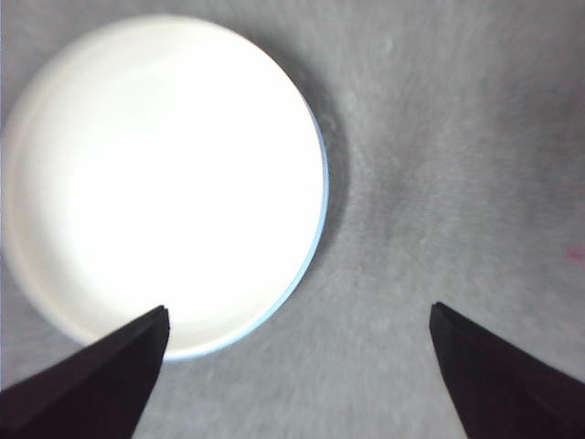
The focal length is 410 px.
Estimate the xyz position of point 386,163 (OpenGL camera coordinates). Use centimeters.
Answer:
(5.4, 3.4, -25.7)

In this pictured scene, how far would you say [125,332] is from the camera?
0.336 ft

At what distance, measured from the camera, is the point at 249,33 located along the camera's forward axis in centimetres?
28.7

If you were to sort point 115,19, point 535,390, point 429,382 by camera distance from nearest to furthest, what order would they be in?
point 535,390
point 429,382
point 115,19

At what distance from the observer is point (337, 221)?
0.258 meters

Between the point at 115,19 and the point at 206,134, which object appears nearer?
the point at 206,134

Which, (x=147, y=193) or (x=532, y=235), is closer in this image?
(x=532, y=235)

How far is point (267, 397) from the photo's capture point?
0.822 ft

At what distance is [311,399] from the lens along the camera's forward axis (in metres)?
0.246

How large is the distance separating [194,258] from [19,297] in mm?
132

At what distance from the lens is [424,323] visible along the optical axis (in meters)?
0.240

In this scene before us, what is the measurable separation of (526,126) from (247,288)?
19.2 centimetres

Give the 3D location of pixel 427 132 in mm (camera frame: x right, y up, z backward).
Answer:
(78, 53, -254)

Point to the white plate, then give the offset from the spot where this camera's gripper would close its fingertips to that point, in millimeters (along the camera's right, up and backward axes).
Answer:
(160, 178), offset (-94, 56, -152)

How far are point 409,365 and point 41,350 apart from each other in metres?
0.242

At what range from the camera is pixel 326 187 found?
0.238 metres

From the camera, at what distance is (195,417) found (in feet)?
0.843

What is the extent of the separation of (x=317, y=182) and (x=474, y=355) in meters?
0.157
